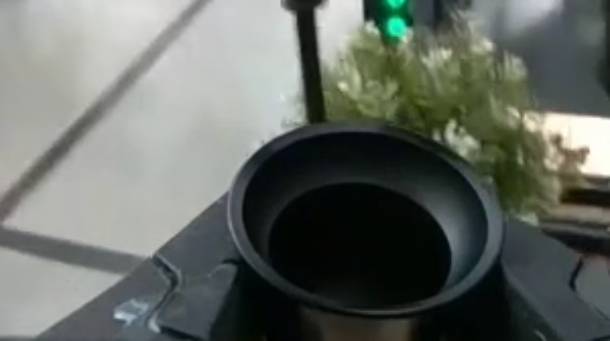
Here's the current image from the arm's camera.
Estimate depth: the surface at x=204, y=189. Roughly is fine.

About 198 cm.

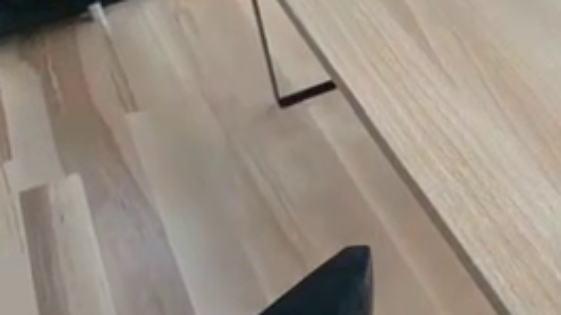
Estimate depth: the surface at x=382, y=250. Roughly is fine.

About 47 cm.

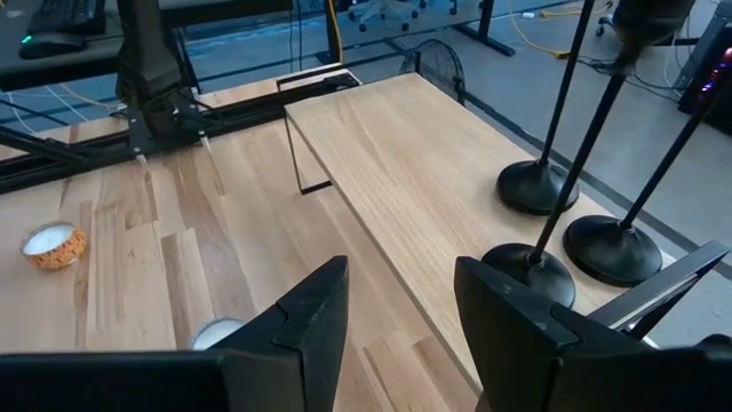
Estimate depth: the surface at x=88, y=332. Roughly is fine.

About 42 cm.

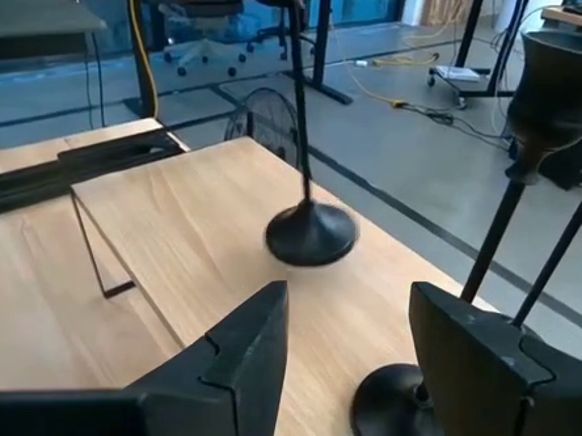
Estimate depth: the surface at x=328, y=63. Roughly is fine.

About 392 cm.

